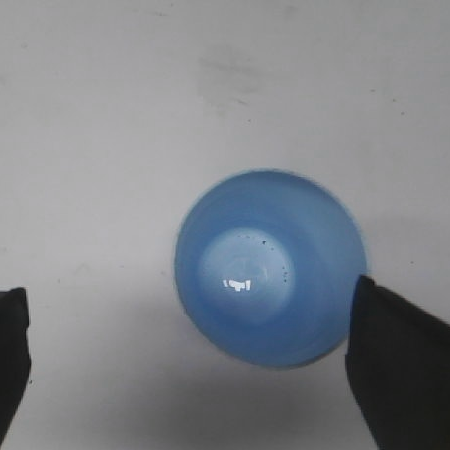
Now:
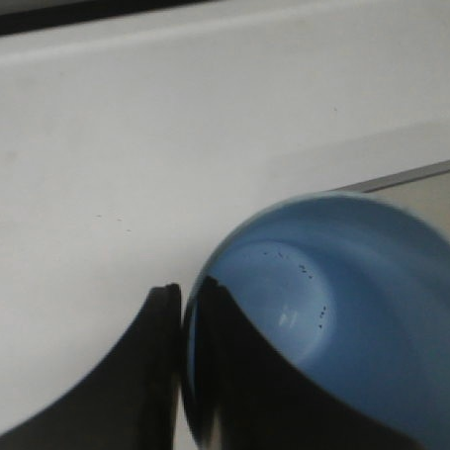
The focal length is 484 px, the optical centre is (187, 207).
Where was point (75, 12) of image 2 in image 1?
out of view
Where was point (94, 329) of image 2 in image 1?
[347, 200]
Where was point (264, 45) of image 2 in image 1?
out of view
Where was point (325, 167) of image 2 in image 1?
out of view
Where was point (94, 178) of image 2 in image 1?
[373, 52]
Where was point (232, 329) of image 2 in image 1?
on the gripper
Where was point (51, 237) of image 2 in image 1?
[319, 99]
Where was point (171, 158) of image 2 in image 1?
out of view
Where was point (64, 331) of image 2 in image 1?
hidden
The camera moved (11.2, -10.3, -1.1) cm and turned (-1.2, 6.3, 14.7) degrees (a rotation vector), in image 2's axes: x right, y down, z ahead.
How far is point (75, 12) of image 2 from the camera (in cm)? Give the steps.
Same point in image 1: out of view, so can't triangulate
Depth by eye ≈ 33.3 cm
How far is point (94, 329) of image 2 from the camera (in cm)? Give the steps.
Same point in image 1: (347, 200)
Lens distortion: small
With the camera's turn undone = (347, 200) rotated by (1.2, -6.3, -14.7) degrees = (283, 158)
Disparity in x = 283 - 94 = 189 px
Pixels from centre = 283 - 187 = 96 px
Depth = (focal length · move right - pixels from centre · move ahead) / disparity = (484 · 11.2 - 96 · (-1.1)) / 189 = (5420.8 - (-105.6)) / 189 = 5526.4 / 189 = 29.2 cm
